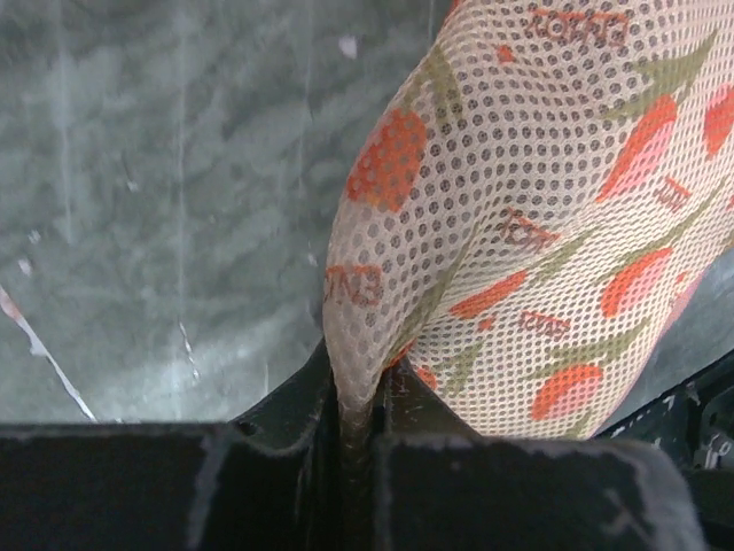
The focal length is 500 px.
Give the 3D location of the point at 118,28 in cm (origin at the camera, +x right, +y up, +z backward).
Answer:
(-6.3, 6.3, -12.9)

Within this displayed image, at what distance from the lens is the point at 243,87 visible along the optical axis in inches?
5.68

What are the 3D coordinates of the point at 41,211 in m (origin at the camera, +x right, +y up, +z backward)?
(-0.087, 0.017, -0.136)

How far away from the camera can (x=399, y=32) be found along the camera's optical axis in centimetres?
15.5

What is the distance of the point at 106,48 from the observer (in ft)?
0.424

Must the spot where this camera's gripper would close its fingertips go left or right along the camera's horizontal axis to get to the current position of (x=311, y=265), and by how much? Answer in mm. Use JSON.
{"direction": "left", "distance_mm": 19}

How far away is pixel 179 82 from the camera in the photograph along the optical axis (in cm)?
13.8

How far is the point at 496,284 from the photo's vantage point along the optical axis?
0.433ft

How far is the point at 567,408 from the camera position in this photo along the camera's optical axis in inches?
6.89

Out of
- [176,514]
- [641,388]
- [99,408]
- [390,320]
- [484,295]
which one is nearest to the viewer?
[176,514]

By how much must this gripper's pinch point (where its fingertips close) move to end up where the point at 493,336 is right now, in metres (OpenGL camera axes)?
(0.039, -0.001, -0.005)

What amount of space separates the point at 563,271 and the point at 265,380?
10.8cm

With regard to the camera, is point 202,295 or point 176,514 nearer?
point 176,514

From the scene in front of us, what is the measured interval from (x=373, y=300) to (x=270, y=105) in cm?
8.4

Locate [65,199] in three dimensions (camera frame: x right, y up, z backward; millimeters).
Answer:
(-82, 21, -137)

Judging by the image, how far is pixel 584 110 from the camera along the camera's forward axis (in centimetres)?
10.2

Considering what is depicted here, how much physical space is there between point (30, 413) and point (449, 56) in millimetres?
156

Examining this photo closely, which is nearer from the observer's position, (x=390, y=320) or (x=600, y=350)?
(x=390, y=320)

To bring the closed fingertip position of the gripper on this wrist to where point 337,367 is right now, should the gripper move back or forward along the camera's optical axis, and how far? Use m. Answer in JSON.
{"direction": "back", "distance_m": 0.054}

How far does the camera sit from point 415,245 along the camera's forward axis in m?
0.093

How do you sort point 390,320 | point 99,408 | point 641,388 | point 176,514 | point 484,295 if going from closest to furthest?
point 176,514 → point 390,320 → point 484,295 → point 99,408 → point 641,388

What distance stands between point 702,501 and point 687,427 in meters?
0.161

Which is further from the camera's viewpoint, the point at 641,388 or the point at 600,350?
the point at 641,388

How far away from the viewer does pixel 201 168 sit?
0.484 feet

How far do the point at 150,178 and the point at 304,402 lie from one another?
9.0 centimetres

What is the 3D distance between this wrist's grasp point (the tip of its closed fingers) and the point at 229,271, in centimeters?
5.0

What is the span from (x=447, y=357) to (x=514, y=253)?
0.052m
